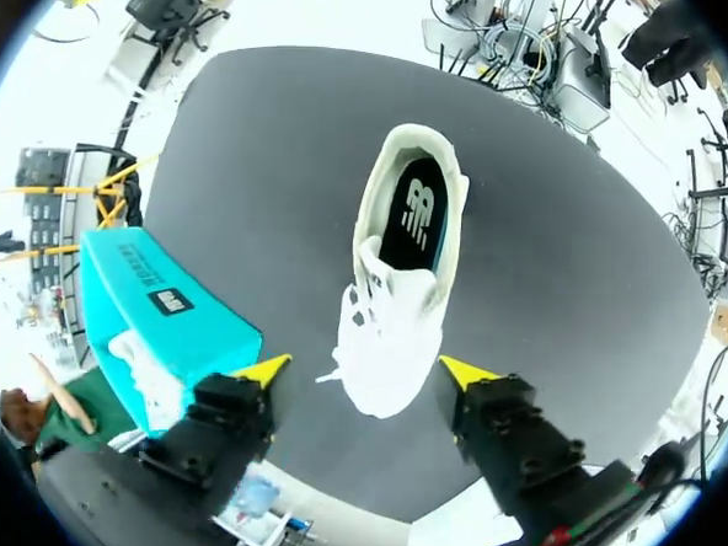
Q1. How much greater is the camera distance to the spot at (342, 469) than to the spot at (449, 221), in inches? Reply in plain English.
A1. That's about 6.1 in.

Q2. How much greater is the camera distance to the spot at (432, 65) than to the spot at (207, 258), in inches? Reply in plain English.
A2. That's about 17.1 in.

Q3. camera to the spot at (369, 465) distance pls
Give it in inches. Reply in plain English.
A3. It's roughly 12.9 in from the lens.

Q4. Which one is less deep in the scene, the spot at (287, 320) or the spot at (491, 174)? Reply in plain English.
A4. I'd say the spot at (491, 174).

